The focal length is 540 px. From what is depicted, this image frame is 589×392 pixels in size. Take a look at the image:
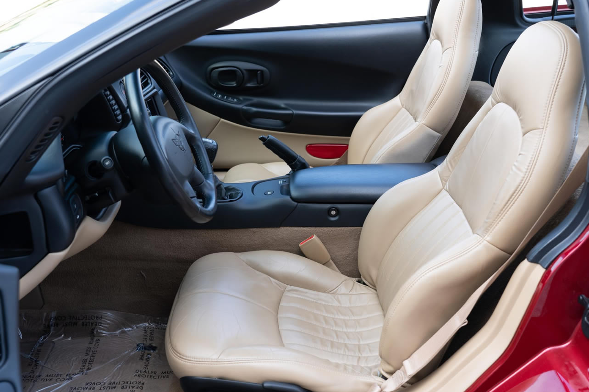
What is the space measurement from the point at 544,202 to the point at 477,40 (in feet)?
2.77

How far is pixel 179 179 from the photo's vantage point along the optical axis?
121cm

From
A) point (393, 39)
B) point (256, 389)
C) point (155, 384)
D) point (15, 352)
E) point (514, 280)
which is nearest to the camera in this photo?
point (15, 352)

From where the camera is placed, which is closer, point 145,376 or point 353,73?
point 145,376

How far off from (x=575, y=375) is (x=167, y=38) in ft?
2.47

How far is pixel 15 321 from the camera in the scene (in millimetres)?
734

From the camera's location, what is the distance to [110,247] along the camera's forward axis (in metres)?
1.59

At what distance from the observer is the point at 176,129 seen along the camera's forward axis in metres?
1.29

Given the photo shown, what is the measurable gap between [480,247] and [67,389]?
1121 mm

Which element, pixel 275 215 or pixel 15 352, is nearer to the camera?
pixel 15 352

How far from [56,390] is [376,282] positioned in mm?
888

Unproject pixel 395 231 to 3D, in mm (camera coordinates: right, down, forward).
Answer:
(252, 89, 1336)

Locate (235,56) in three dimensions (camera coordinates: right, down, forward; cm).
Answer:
(-26, -61, 236)

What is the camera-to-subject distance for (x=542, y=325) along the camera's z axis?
0.83 metres

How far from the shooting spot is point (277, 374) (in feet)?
3.52

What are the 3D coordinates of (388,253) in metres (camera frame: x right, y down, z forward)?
(0.23, 0.14, 1.33)

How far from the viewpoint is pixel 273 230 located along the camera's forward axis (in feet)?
5.23

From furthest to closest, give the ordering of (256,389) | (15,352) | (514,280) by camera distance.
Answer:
(256,389) → (514,280) → (15,352)

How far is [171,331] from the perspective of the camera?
120 cm

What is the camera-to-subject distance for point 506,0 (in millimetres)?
2002

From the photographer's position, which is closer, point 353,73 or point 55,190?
point 55,190

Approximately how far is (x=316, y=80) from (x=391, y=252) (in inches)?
48.8

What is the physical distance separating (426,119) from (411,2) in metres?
1.11
